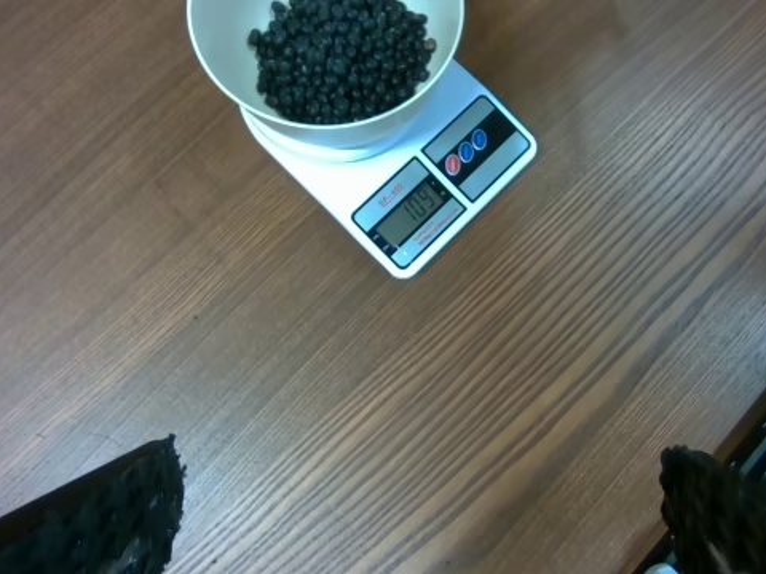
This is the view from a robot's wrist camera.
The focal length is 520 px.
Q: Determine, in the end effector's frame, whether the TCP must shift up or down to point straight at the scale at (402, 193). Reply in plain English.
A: Move the gripper down.
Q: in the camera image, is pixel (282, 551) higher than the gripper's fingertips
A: No.
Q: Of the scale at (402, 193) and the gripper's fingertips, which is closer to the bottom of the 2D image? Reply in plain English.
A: The gripper's fingertips are closer to the bottom edge than the scale at (402, 193).
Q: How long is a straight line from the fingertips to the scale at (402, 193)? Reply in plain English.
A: approx 30 cm
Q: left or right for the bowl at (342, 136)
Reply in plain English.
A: My answer: left.
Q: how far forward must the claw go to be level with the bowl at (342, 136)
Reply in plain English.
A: Approx. 25 cm.
